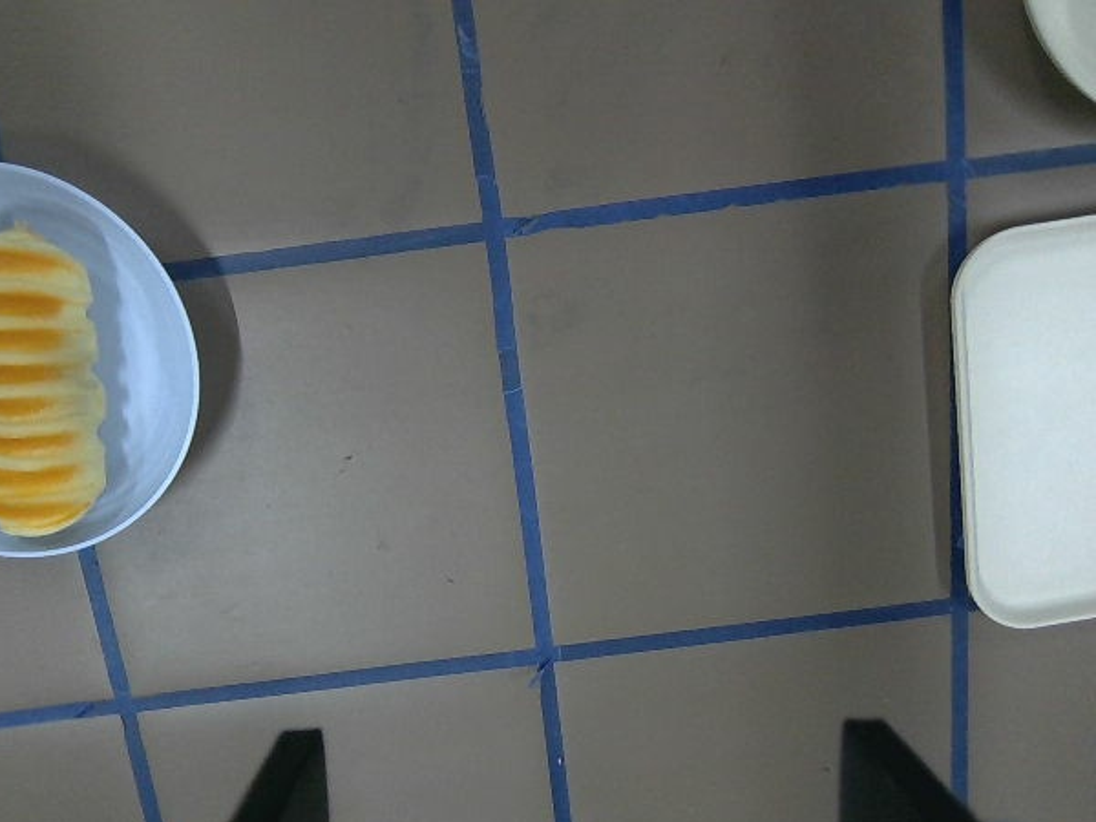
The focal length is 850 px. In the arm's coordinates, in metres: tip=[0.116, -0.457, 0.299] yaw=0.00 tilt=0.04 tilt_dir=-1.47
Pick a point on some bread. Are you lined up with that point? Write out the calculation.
Bread: pixel (30, 391)
Spot straight below the gripper: (536, 458)
Gap right in the image ≈ -0.242 m
Gap up in the image ≈ 0.047 m
Image right, in the arm's axes = (cos(yaw), sin(yaw)) = (cos(0.00), sin(0.00)) = (1.000, 0.000)
Image up, in the arm's axes = (-sin(yaw), cos(yaw)) = (0.000, 1.000)
Move = gap right * image right + gap up * image up = -0.242 * (1.000, 0.000) + 0.047 * (0.000, 1.000) = (-0.242, 0.047) m
Target = tip + move = (0.116, -0.457) + (-0.242, 0.047) = (-0.126, -0.410) m
Distance to move = sqrt((-0.242)^2 + 0.047^2) = 0.247 m
Lined up (within 0.02 m)? 0.247 >= 0.02, so no
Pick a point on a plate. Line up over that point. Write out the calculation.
Plate: pixel (148, 364)
Spot straight below the gripper: (536, 458)
Gap right in the image ≈ -0.202 m
Gap up in the image ≈ 0.056 m
Image right, in the arm's axes = (cos(yaw), sin(yaw)) = (cos(0.00), sin(0.00)) = (1.000, 0.000)
Image up, in the arm's axes = (-sin(yaw), cos(yaw)) = (0.000, 1.000)
Move = gap right * image right + gap up * image up = -0.202 * (1.000, 0.000) + 0.056 * (0.000, 1.000) = (-0.202, 0.056) m
Target = tip + move = (0.116, -0.457) + (-0.202, 0.056) = (-0.086, -0.401) m
Distance to move = sqrt((-0.202)^2 + 0.056^2) = 0.210 m
Lined up to begin with (within 0.02 m)? 0.210 >= 0.02, so no
